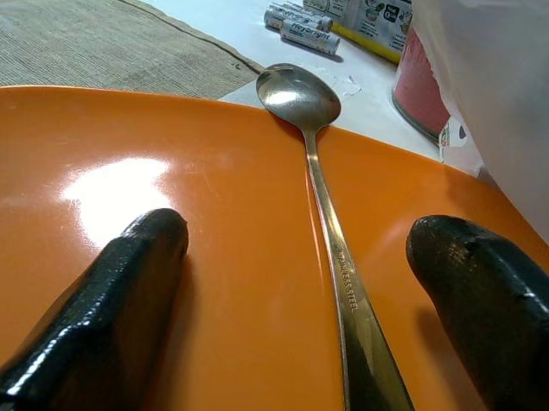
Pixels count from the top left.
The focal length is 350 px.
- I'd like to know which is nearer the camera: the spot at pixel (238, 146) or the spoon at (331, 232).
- the spoon at (331, 232)
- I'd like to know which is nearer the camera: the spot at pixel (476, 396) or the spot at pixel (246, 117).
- the spot at pixel (476, 396)
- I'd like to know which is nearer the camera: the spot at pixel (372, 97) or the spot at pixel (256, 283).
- the spot at pixel (256, 283)
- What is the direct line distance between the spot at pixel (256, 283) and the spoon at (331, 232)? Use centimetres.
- roughly 3.2 centimeters
